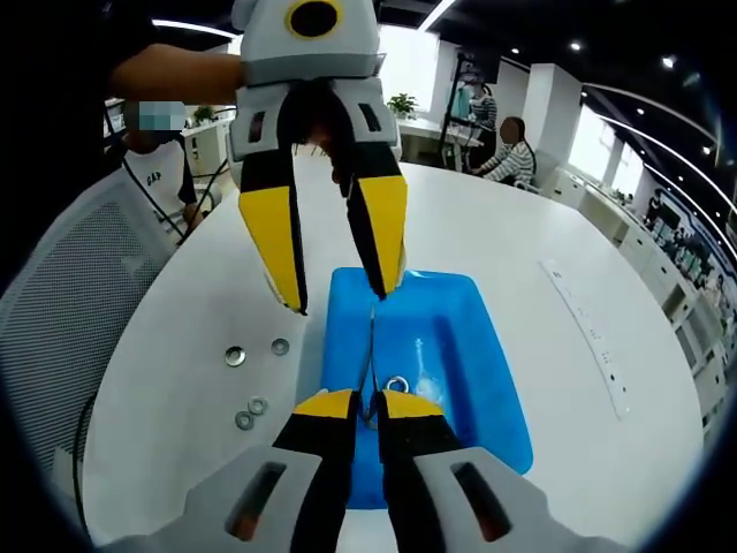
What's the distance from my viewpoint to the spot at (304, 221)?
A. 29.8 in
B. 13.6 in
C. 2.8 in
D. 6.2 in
B

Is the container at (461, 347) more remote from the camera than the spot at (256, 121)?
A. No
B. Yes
B

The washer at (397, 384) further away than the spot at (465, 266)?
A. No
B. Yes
A

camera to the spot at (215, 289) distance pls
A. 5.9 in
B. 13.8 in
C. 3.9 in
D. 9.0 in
D

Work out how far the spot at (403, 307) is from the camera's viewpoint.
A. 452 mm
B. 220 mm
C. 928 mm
B

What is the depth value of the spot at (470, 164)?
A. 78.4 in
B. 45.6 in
A

